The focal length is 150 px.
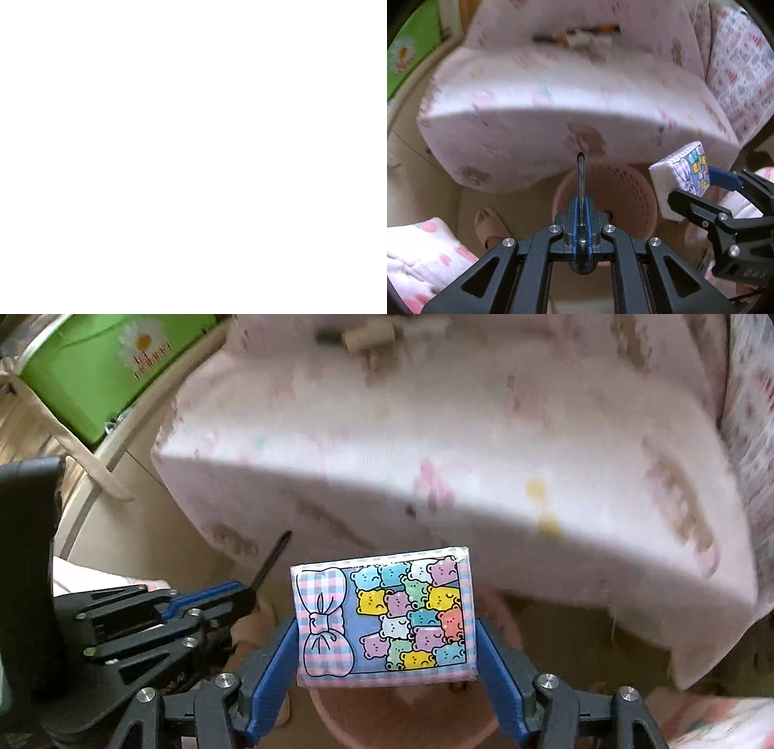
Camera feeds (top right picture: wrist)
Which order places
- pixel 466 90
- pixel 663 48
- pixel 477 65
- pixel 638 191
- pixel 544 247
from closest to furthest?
1. pixel 544 247
2. pixel 466 90
3. pixel 477 65
4. pixel 663 48
5. pixel 638 191

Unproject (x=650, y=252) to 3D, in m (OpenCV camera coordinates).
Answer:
(0.037, 0.047, 0.060)

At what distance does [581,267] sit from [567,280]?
0.454 m

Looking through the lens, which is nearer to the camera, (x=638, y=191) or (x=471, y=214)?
(x=638, y=191)

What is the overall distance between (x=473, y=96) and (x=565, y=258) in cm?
18.2

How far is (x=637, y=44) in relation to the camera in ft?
0.727

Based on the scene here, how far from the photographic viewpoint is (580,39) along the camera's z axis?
182mm

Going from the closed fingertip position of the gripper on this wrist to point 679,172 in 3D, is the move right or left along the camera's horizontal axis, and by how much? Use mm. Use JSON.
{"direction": "right", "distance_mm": 77}

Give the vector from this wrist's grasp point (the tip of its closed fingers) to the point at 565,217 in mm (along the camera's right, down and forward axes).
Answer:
(-10, 6, -31)

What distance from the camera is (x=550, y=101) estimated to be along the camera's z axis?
13.2 centimetres

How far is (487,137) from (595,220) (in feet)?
0.502

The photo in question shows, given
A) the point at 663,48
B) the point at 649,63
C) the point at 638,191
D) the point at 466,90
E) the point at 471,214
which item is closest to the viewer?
the point at 466,90

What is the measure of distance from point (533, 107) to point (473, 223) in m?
0.540

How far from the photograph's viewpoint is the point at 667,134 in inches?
5.98

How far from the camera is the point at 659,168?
0.106 metres

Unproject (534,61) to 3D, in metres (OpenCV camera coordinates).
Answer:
(-0.062, -0.136, 0.164)

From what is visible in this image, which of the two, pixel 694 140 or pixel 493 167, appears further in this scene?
pixel 493 167

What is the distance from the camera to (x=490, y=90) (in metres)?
0.132

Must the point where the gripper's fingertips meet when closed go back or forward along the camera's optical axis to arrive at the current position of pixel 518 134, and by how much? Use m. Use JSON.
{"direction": "forward", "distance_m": 0.024}

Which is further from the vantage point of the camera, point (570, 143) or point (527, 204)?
point (527, 204)

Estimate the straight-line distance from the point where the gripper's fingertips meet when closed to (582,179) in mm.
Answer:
19

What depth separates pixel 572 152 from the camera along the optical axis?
20.1cm

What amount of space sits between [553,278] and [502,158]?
431 mm

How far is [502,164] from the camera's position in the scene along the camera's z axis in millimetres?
286

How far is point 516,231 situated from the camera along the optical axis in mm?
441

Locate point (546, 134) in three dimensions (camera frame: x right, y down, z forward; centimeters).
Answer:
(-3.5, -2.9, 15.8)

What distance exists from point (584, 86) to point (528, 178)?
30.0cm
